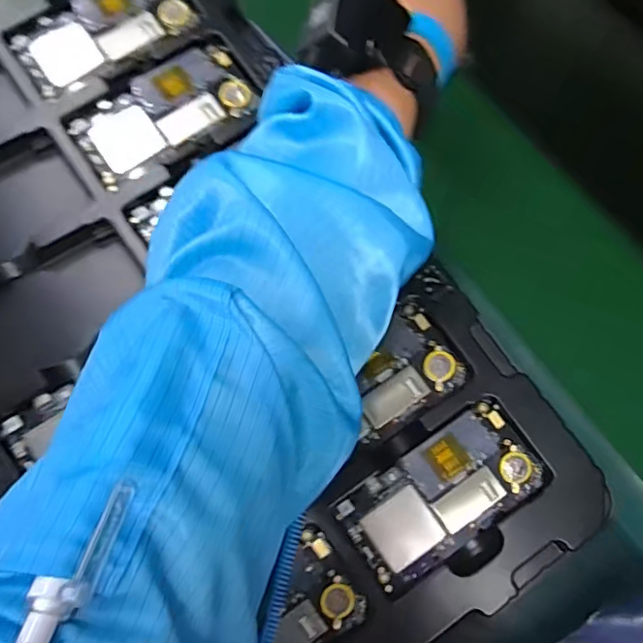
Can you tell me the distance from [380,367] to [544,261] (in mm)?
366

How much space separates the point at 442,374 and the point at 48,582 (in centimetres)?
26.1

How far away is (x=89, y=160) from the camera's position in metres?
0.424

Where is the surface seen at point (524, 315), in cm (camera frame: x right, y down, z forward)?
(24.9, -0.4, 63.6)

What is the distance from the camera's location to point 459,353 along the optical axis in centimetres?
35.8

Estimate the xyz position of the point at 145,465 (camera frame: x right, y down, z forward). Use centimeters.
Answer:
(-5.4, 4.7, 17.4)

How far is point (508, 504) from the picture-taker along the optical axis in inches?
12.67

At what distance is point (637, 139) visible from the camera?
563 mm

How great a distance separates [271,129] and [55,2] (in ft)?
0.977

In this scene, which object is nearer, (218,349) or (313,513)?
(218,349)

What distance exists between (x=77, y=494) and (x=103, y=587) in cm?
2.8

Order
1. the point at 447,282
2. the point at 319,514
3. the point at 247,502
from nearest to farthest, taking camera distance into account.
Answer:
the point at 247,502 < the point at 319,514 < the point at 447,282

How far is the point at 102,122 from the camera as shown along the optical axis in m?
0.438

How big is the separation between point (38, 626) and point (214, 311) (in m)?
0.121

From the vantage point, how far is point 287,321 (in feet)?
0.760

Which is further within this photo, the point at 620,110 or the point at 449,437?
the point at 620,110

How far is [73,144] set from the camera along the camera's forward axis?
42.9cm

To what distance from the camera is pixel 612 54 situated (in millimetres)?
568

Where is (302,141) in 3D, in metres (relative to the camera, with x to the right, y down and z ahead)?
(-0.006, -0.081, 0.270)

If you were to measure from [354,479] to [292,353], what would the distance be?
148 mm

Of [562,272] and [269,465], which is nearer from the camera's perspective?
[269,465]

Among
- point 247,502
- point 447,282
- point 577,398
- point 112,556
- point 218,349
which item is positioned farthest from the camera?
point 577,398

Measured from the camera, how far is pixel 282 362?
0.219 metres
